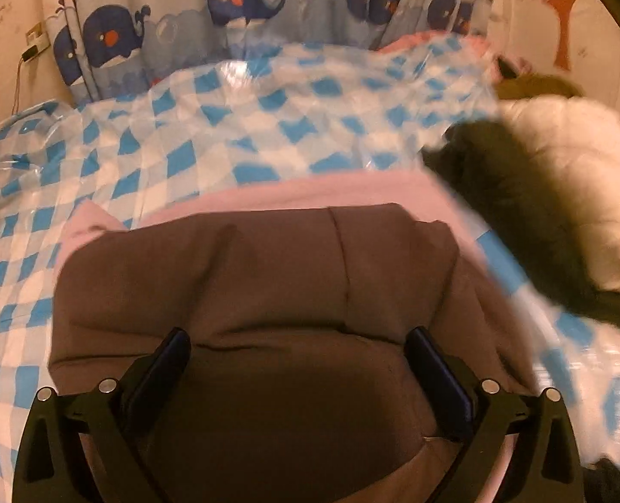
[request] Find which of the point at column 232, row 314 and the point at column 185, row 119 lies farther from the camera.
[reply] point at column 185, row 119
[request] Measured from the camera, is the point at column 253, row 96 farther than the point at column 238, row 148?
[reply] yes
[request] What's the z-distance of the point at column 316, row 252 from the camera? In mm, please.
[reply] 129
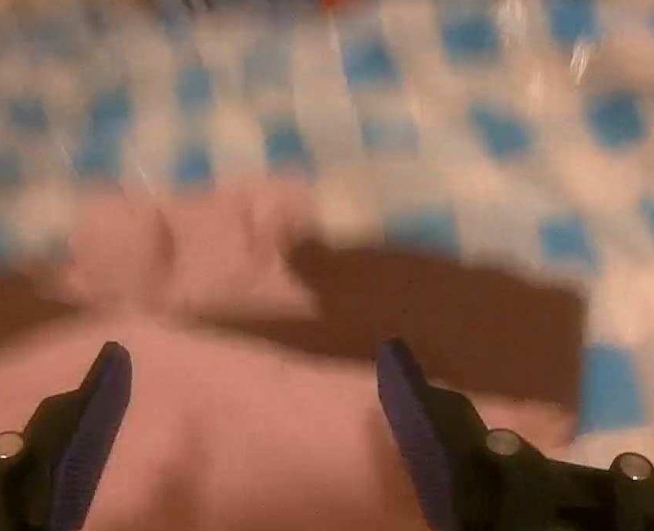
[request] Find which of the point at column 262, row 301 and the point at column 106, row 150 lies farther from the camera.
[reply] point at column 106, row 150
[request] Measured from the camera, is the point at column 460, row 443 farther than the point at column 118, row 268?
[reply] no
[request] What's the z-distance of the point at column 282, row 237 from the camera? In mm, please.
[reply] 330
